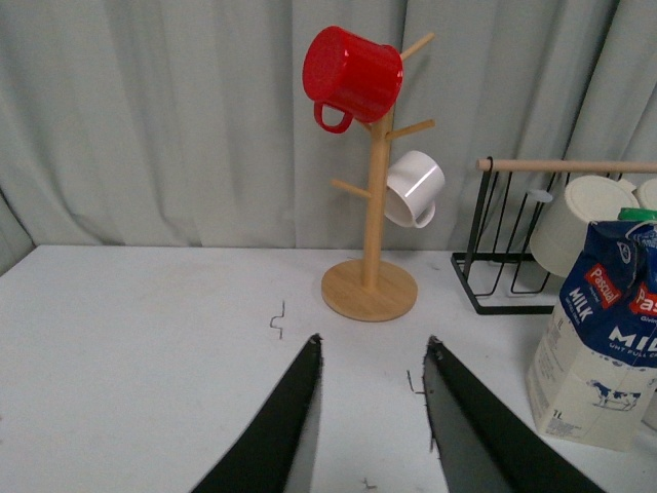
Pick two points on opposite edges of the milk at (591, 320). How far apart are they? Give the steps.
Physical span ≈ 19.4 cm
Edge pixels: (591, 222), (591, 445)
Span in pixels = 445 - 222 = 223 px
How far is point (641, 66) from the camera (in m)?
0.466
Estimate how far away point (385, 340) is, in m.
0.469
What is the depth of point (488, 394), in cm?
7.8
